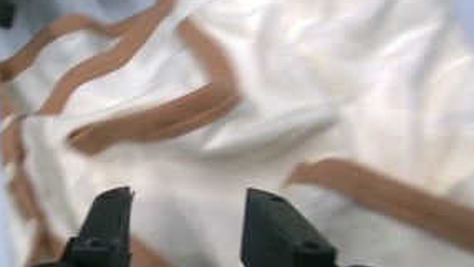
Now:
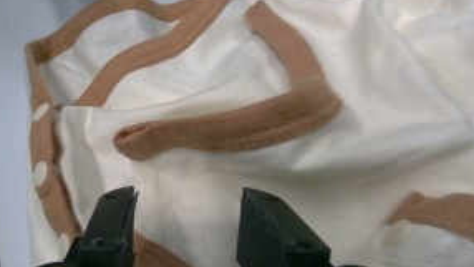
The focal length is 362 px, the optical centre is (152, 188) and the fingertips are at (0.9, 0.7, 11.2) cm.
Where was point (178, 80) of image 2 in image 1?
[122, 87]
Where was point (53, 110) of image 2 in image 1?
[17, 120]
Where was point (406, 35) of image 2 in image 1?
[295, 40]
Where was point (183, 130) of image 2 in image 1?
[121, 126]
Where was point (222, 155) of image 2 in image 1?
[154, 144]
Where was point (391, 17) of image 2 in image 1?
[286, 26]
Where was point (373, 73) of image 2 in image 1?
[269, 73]
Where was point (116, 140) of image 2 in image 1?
[69, 139]
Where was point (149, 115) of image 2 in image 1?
[98, 118]
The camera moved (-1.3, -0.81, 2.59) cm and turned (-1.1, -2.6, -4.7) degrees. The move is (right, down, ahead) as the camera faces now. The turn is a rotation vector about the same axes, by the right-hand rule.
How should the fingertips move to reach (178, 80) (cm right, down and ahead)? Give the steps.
In image 1: (122, 87)
Lens distortion: small
With the camera's turn undone = (122, 87) rotated by (1.1, 2.6, 4.7) degrees = (147, 78)
Shift in x = 147 − 178 = -31 px
Pixels from centre = 147 − 152 = -5 px
Depth = (focal length × move right − pixels from centre × move ahead) / shift = (362 × (-1.3) − (-5) × 2.59) / (-31) = (-470.6 − (-12.95)) / (-31) = -457.65 / (-31) = 14.8 cm
Right of the camera = (x − centre x) × depth / focal length = (178 − 152) × 14.8 / 362 = 1.1 cm
Down from the camera = (y − centre y) × depth / focal length = (80 − 188) × 14.8 / 362 = -4.4 cm
Offset = (right, down, depth) − fingertips = (1.1, -4.4, 14.8) − (0.9, 0.7, 11.2) = (0.2, -5.1, 3.6) cm
Would the fingertips close on that exact spot? no
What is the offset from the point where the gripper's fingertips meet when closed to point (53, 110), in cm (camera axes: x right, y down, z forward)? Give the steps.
In image 1: (17, 120)
Lens distortion: small, but the parallax is too slight for a reliable depth
Depth by eye ≈ 15.5 cm
Right of the camera = (x − centre x) × depth / focal length = (53 − 152) × 15.5 / 362 = -4.2 cm
Down from the camera = (y − centre y) × depth / focal length = (110 − 188) × 15.5 / 362 = -3.3 cm
Offset = (right, down, depth) − fingertips = (-4.2, -3.3, 15.5) − (0.9, 0.7, 11.2) = (-5.1, -4.0, 4.3) cm
Would the fingertips close on that exact spot? no
